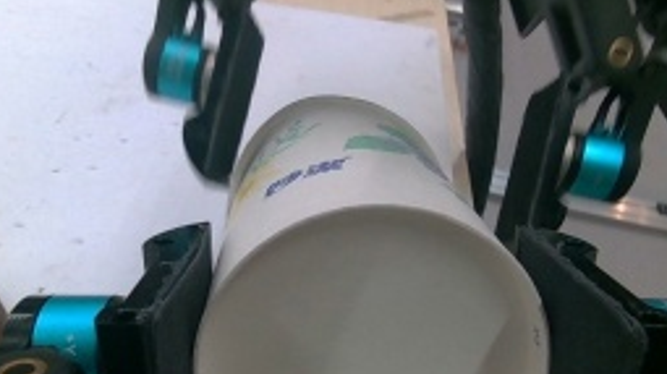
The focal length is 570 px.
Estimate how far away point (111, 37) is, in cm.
40.2
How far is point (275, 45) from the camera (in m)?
0.417
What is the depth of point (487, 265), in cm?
7.9
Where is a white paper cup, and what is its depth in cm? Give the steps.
Location: (370, 343)
Opposite edges: (216, 280), (545, 352)
Size in the image = √((545 - 216)² + (352 - 280)²) = 337 px
Actual size ≈ 4.9 cm
Depth = focal length × actual size / size in the image = 570 × 4.9 / 337 = 8.3 cm
